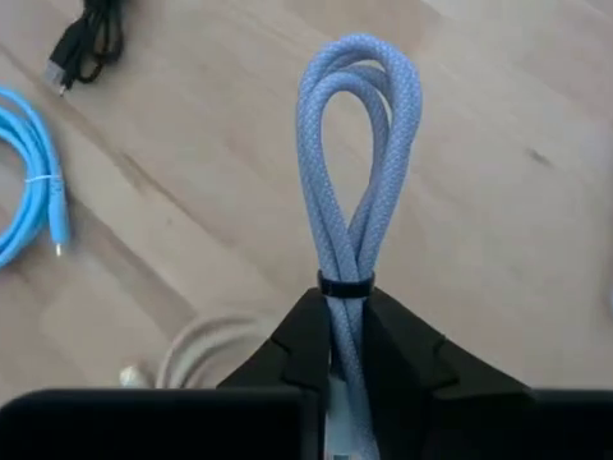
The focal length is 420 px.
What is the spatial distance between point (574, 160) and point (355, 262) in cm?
18.8

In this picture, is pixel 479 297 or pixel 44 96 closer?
pixel 479 297

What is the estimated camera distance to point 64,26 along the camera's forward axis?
0.29 metres

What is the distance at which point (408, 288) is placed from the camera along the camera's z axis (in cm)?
23.7

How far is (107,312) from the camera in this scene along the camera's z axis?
0.918 feet

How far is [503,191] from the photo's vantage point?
0.23m

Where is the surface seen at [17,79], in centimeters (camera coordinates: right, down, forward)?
(-21.8, -11.3, 30.3)

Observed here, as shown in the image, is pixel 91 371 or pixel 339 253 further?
pixel 91 371

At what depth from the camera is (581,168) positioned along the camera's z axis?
0.719 feet

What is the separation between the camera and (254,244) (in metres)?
0.26

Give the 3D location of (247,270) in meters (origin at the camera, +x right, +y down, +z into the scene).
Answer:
(-0.038, 0.025, 0.259)

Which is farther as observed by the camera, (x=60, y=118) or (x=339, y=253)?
(x=60, y=118)

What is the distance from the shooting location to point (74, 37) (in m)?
0.28

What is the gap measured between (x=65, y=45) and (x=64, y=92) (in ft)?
0.11

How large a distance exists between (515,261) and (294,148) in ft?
0.47

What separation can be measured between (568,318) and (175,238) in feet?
0.77

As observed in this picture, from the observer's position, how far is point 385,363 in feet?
0.25
